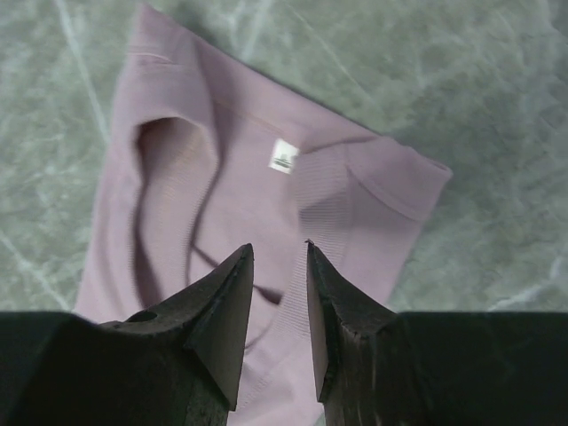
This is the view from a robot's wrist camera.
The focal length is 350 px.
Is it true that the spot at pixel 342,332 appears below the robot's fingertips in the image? Yes.
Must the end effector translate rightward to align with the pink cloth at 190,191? no
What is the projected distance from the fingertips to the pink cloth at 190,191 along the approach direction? About 5.1 centimeters along the axis.
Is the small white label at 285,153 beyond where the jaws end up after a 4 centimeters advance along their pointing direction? yes
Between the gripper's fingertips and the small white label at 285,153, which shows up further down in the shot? In the shot, the gripper's fingertips appear further down.
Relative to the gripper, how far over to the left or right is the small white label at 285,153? Roughly 0.2 centimeters to the right for the small white label at 285,153.
